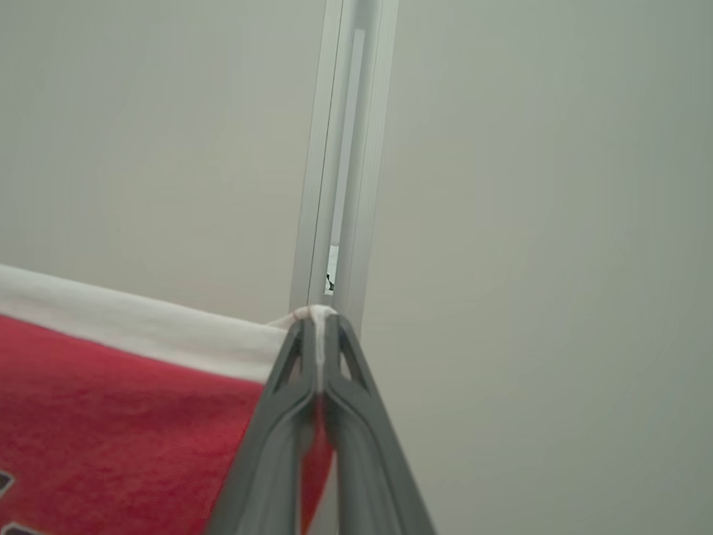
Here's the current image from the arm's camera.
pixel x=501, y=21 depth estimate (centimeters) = 45
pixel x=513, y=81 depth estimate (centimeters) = 44
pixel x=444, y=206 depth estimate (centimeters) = 44
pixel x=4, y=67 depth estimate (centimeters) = 44
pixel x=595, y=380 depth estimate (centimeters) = 42
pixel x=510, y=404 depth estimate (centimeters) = 42
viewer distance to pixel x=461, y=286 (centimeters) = 43
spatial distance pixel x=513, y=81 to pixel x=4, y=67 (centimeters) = 57
